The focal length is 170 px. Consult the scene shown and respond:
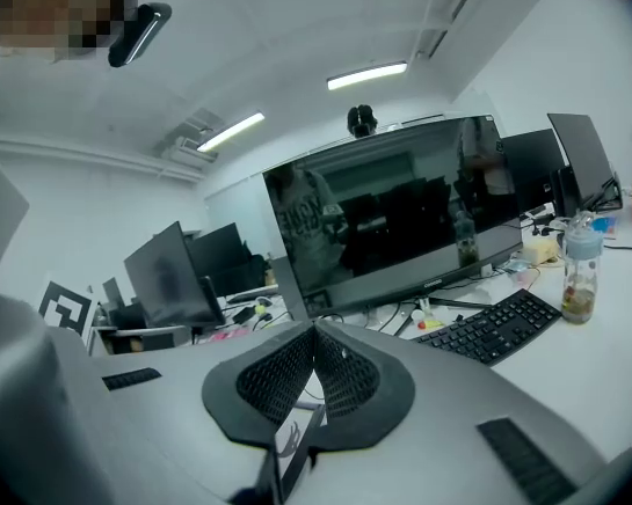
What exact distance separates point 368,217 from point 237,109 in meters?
3.67

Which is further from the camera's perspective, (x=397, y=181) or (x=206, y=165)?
(x=206, y=165)

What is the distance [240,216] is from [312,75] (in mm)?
2977

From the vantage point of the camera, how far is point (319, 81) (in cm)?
237.6

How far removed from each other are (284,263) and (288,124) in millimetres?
3249

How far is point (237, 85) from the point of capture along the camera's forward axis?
6.260ft

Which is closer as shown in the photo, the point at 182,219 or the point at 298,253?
the point at 298,253

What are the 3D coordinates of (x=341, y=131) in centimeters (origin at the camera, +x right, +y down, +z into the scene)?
(45.4, -208.9, 261.3)

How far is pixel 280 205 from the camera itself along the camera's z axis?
368 millimetres

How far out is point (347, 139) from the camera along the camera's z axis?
2.62 metres

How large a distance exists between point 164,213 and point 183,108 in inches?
73.93

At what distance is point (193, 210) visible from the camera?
126.20 inches

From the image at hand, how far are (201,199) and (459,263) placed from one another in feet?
14.16

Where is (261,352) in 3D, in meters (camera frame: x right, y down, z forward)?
(-0.023, 0.044, 0.070)

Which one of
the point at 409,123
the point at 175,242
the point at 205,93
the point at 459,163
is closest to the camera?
the point at 459,163

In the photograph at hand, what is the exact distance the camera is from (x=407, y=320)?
403 millimetres

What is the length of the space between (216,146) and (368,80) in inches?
129.63

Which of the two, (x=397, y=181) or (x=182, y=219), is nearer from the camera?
(x=397, y=181)

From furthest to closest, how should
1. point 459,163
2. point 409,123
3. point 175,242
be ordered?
point 409,123, point 175,242, point 459,163

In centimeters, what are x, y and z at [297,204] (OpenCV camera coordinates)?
(-3.9, -10.2, 36.2)

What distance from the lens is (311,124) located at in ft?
8.72

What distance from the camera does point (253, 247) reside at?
332.4cm

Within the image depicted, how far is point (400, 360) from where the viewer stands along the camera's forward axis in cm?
6.3
